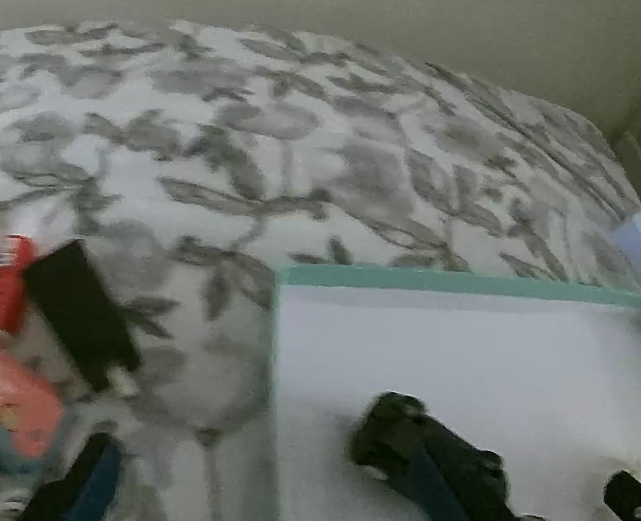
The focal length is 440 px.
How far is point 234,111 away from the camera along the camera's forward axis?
283mm

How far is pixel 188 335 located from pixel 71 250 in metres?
0.07

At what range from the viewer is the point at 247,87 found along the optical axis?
304 millimetres

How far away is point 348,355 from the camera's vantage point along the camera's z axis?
196 millimetres

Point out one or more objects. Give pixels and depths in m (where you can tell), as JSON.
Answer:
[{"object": "pink-and-blue tag", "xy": [3, 398], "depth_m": 0.131}, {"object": "black toy car", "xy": [415, 448]}, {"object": "black charger", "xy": [81, 319], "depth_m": 0.142}]

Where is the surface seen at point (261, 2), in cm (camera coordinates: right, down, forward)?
(-5.0, -26.5, 38.8)

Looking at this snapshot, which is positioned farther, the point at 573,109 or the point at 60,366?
the point at 573,109

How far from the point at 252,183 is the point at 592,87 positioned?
0.49 meters

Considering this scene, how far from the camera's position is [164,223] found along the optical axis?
21.7 cm

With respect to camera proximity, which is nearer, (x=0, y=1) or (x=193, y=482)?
(x=193, y=482)

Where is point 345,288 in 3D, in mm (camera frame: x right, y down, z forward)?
(11, 13, 200)

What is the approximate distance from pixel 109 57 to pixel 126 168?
14.8 centimetres

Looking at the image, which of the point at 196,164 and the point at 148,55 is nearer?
the point at 196,164

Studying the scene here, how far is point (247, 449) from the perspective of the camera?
0.17 meters

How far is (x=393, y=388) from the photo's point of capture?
19.2cm

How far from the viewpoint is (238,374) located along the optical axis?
7.18 inches

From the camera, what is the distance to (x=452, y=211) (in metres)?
0.28

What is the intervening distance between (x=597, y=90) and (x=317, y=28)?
1.200ft
